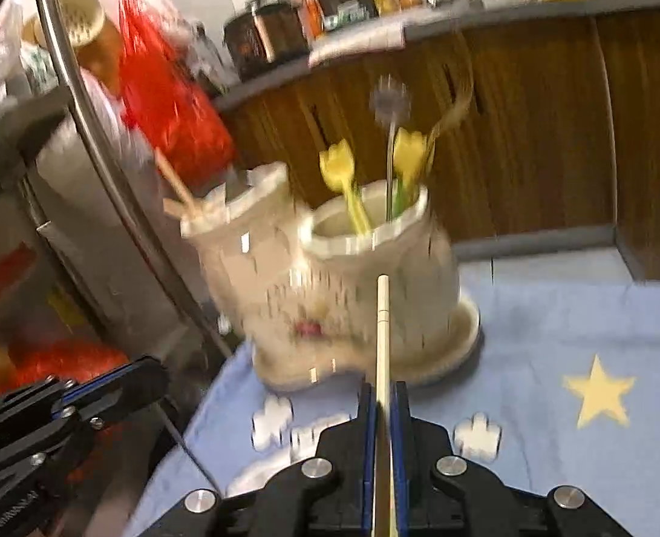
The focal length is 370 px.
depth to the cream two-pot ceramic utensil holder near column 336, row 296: 215 mm
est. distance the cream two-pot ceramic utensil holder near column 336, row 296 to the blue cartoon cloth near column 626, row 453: 192 mm
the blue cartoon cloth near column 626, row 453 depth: 134 mm
